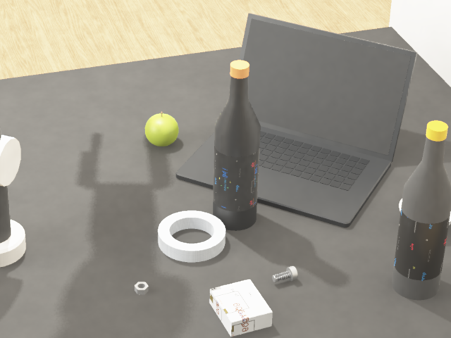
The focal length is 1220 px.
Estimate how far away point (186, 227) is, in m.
2.079
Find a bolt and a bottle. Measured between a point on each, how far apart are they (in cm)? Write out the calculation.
Bolt: pixel (287, 274), depth ≈ 195.8 cm
Bottle: pixel (237, 155), depth ≈ 199.7 cm
Gap across the image ≈ 20.8 cm
Depth gap = 199.7 − 195.8 = 3.9 cm
Straight-line distance = √(gap across the image² + depth gap²) = √(20.8² + 3.9²) = 21.2 cm
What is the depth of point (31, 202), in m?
2.136
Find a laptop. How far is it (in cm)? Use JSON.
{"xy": [318, 117], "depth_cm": 229.9}
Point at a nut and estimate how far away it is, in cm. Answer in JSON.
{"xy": [141, 288], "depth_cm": 194.4}
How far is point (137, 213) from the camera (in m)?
2.115
